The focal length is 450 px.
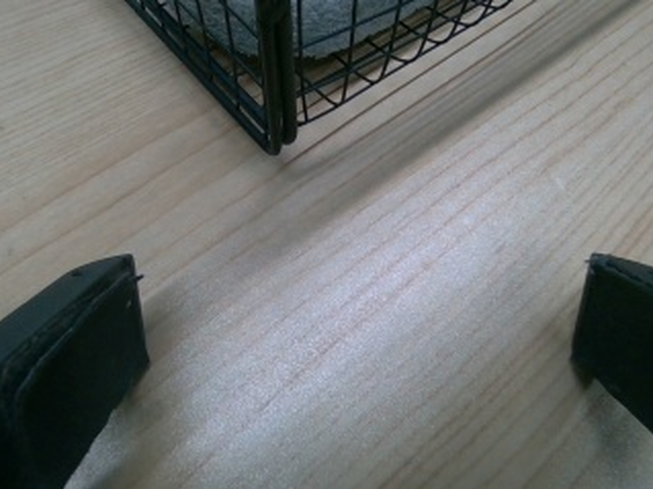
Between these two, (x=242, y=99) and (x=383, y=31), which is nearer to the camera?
(x=242, y=99)

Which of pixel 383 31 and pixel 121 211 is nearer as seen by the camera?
pixel 121 211

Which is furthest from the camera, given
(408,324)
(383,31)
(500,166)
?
(383,31)

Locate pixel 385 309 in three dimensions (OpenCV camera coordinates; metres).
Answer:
(0.014, 0.015, 0.104)

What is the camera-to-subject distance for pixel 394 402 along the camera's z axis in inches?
3.74

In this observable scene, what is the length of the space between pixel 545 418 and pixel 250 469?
0.062 metres

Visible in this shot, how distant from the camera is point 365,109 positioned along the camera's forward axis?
13.3 cm

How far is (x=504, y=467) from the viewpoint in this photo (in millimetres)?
90

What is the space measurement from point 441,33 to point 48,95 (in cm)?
12.7

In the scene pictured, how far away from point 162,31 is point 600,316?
0.145 m

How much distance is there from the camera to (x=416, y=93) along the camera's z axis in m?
0.136

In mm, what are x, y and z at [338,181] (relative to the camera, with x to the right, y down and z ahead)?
(3, -17, 121)

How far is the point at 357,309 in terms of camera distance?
104mm

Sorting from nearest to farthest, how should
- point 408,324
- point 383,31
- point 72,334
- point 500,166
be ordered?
point 72,334
point 408,324
point 500,166
point 383,31

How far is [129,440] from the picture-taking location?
0.090 m

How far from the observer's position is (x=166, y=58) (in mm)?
142

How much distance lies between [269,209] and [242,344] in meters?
0.036

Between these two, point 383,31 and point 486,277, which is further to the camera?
point 383,31

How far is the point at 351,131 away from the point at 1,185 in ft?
0.324

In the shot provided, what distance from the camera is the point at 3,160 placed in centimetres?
12.3

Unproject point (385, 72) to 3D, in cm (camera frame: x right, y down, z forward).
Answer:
(1.8, -5.4, 13.9)

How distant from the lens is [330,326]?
0.336 feet

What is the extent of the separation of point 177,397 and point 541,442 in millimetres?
77
